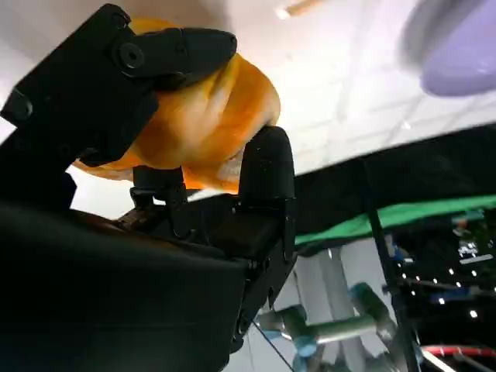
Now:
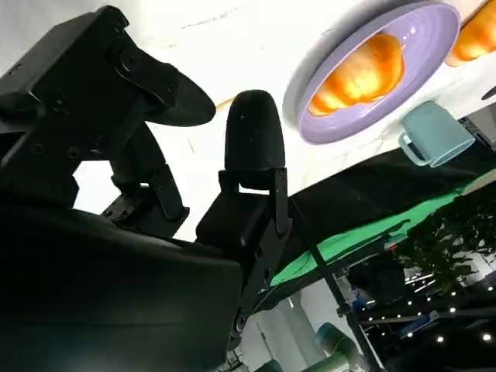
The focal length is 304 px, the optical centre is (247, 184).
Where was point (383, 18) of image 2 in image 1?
out of view
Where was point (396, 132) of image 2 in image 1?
out of view
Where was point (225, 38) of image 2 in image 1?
out of view
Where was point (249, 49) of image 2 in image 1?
out of view
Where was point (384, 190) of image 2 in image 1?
[485, 164]
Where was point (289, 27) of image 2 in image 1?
out of view
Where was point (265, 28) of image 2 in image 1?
out of view
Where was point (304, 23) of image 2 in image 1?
out of view
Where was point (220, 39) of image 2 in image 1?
out of view
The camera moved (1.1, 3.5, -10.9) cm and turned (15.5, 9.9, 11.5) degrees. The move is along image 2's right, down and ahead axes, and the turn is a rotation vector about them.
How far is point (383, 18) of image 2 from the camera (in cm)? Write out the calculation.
In image 1: out of view, so can't triangulate
Estimated depth ≈ 27.1 cm
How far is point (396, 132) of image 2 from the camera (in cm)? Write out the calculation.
In image 1: out of view, so can't triangulate
Estimated depth ≈ 56.6 cm
